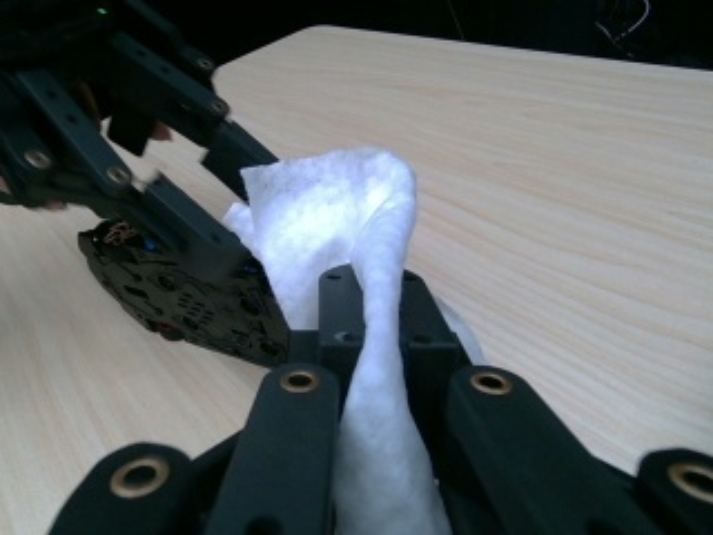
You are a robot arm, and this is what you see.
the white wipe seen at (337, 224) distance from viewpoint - 12 cm
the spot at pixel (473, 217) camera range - 28 cm
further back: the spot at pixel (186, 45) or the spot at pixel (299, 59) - the spot at pixel (299, 59)
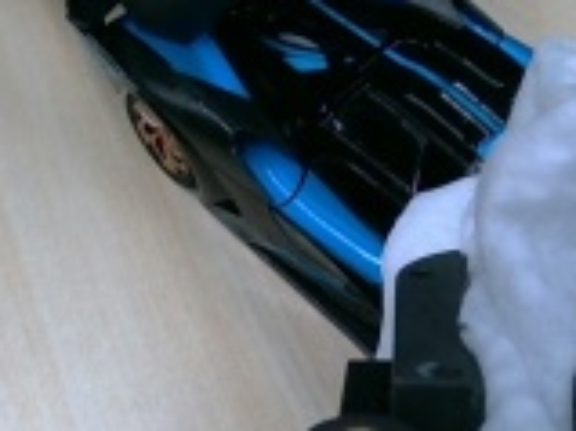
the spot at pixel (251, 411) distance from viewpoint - 14 cm
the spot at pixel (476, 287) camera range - 8 cm
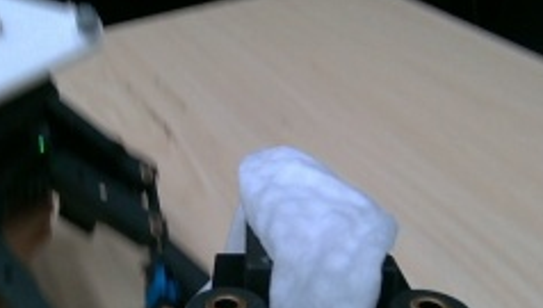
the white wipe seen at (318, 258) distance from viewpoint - 8 cm
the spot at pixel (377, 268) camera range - 8 cm
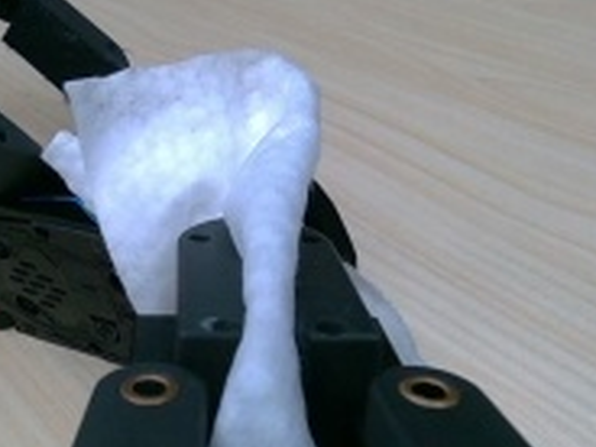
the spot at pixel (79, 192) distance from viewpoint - 17 cm
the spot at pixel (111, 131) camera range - 14 cm
